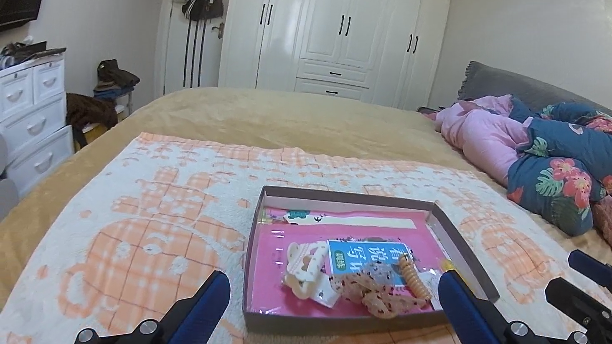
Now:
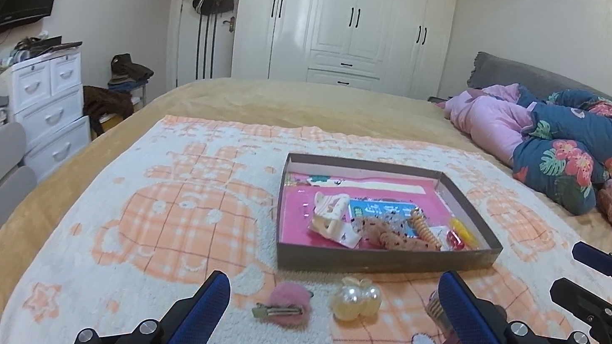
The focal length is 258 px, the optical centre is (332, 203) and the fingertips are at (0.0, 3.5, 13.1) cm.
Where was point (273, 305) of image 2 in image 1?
out of view
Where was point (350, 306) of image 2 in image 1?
out of view
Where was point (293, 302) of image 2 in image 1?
out of view
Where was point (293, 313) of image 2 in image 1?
out of view
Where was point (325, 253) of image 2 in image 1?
[299, 321]
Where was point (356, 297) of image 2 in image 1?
out of view
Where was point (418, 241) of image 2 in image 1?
[405, 297]
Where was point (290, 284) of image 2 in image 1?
out of view
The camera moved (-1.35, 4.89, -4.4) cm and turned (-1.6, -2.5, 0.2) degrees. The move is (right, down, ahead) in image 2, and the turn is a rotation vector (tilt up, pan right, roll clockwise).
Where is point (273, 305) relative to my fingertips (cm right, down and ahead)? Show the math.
Match in image 1: out of view, so can't triangulate
Depth by eye: about 20.4 cm
Right of the camera: about -5.0 cm
Down from the camera: about 8.7 cm
From the fingertips = (right, down, depth) - fingertips = (-5.0, 8.7, 20.4) - (0.0, 3.5, 13.1) = (-5.0, 5.2, 7.3) cm
Between the fingers? no
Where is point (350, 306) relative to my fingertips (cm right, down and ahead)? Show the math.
Match in image 1: out of view, so can't triangulate
Depth by eye: about 21.3 cm
Right of the camera: about 1.6 cm
Down from the camera: about 9.0 cm
From the fingertips = (right, down, depth) - fingertips = (1.6, 9.0, 21.3) - (0.0, 3.5, 13.1) = (1.6, 5.5, 8.2) cm
Between the fingers? no
